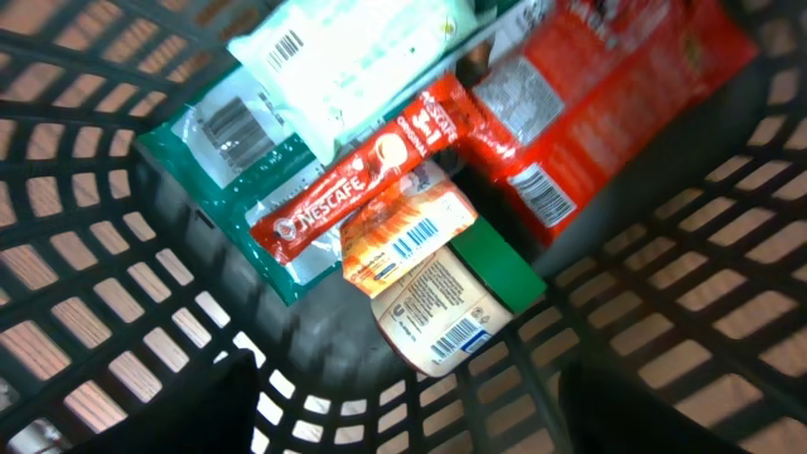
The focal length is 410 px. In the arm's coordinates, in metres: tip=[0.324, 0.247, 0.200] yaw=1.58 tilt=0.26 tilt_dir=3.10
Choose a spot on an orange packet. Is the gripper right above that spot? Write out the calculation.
Orange packet: pixel (421, 212)
Going straight down, the gripper lands at: (401, 249)
Gap right in the picture ~ 0.009 m
Gap up in the picture ~ 0.019 m
Picture right, in the arm's axes = (cos(yaw), sin(yaw)) = (cos(1.58), sin(1.58)) = (-0.009, 1.000)
Picture up, in the arm's axes = (-sin(yaw), cos(yaw)) = (-1.000, -0.009)
Move = gap right * picture right + gap up * picture up = 0.009 * (-0.009, 1.000) + 0.019 * (-1.000, -0.009) = (-0.019, 0.009) m
Goal = tip + move = (0.324, 0.247) + (-0.019, 0.009) = (0.305, 0.256) m
Distance to move = sqrt((-0.019)**2 + 0.009**2) = 0.021 m
Lined up (within 0.02 m)? 0.021 >= 0.02, so no
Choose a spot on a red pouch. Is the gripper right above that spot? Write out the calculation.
Red pouch: pixel (441, 115)
Going straight down, the gripper lands at: (401, 249)
Gap right in the picture ~ 0.021 m
Gap up in the picture ~ 0.069 m
Picture right, in the arm's axes = (cos(yaw), sin(yaw)) = (cos(1.58), sin(1.58)) = (-0.009, 1.000)
Picture up, in the arm's axes = (-sin(yaw), cos(yaw)) = (-1.000, -0.009)
Move = gap right * picture right + gap up * picture up = 0.021 * (-0.009, 1.000) + 0.069 * (-1.000, -0.009) = (-0.069, 0.020) m
Goal = tip + move = (0.324, 0.247) + (-0.069, 0.020) = (0.255, 0.267) m
Distance to move = sqrt((-0.069)**2 + 0.020**2) = 0.072 m
Lined up (within 0.02 m)? 0.072 >= 0.02, so no
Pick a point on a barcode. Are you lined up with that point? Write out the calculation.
Barcode: pixel (547, 201)
Going straight down, the gripper lands at: (401, 249)
Gap right in the picture ~ 0.085 m
Gap up in the picture ~ 0.021 m
Picture right, in the arm's axes = (cos(yaw), sin(yaw)) = (cos(1.58), sin(1.58)) = (-0.009, 1.000)
Picture up, in the arm's axes = (-sin(yaw), cos(yaw)) = (-1.000, -0.009)
Move = gap right * picture right + gap up * picture up = 0.085 * (-0.009, 1.000) + 0.021 * (-1.000, -0.009) = (-0.022, 0.085) m
Goal = tip + move = (0.324, 0.247) + (-0.022, 0.085) = (0.302, 0.332) m
Distance to move = sqrt((-0.022)**2 + 0.085**2) = 0.088 m
Lined up (within 0.02 m)? 0.088 >= 0.02, so no
